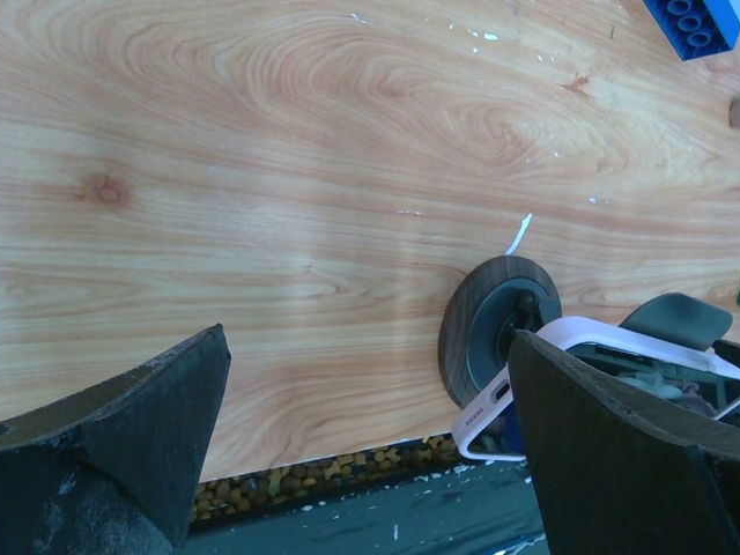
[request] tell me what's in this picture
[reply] two dark gripper fingers over a light wood-grain surface, with a phone with a pale lilac edge by a round dark base, part of a blue plastic block at the top right, and a strip of small brown and yellow pellets along the near edge.
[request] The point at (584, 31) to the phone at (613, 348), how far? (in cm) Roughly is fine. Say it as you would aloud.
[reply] twenty-one centimetres
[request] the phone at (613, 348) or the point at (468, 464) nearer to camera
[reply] the phone at (613, 348)
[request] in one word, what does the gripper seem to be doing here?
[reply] grasping
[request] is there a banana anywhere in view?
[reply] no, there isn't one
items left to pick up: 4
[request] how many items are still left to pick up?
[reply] 4 items
